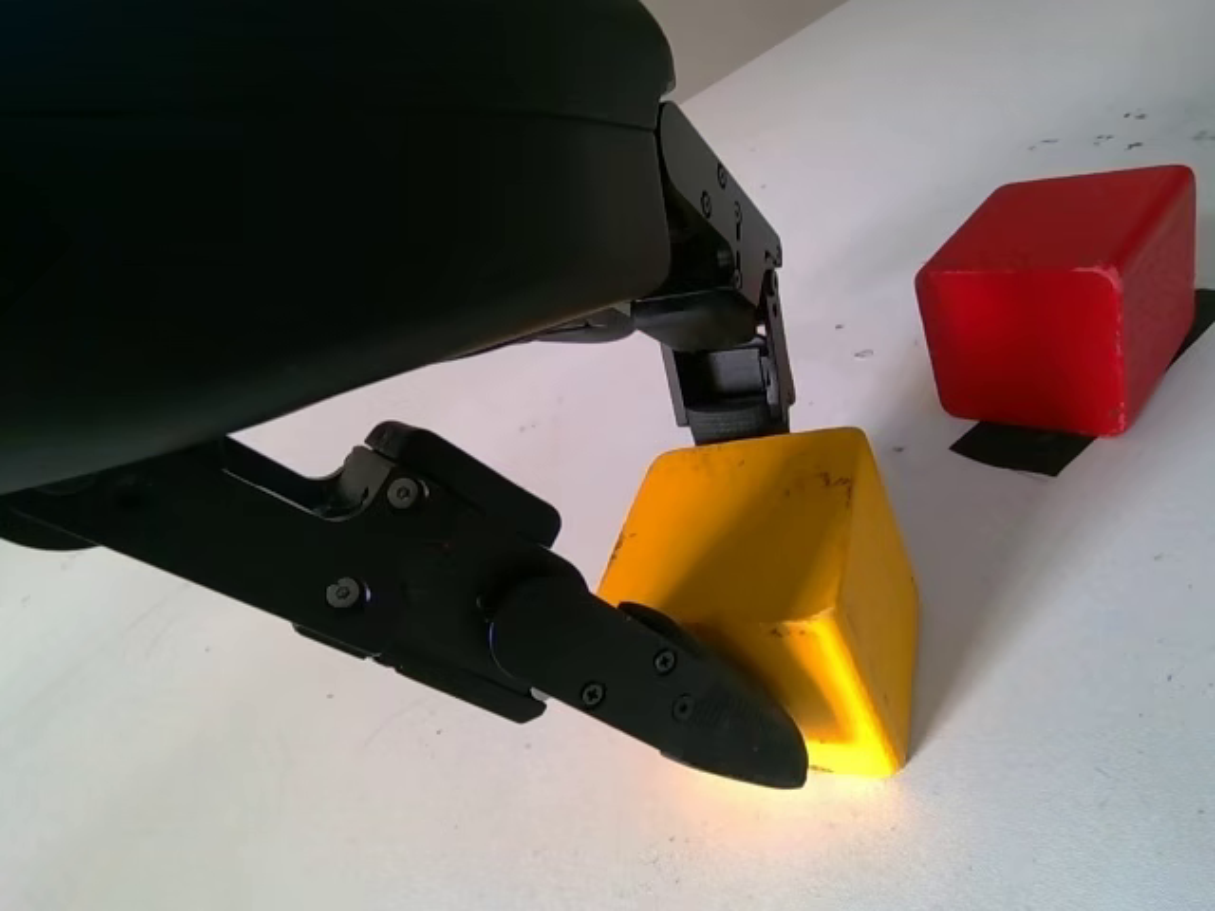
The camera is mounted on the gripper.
Operator: Give me the width of the red block at (1056, 302), please.
A) 2.4 centimetres
B) 1.5 centimetres
C) 6.4 centimetres
D) 4.0 centimetres
Robot: C
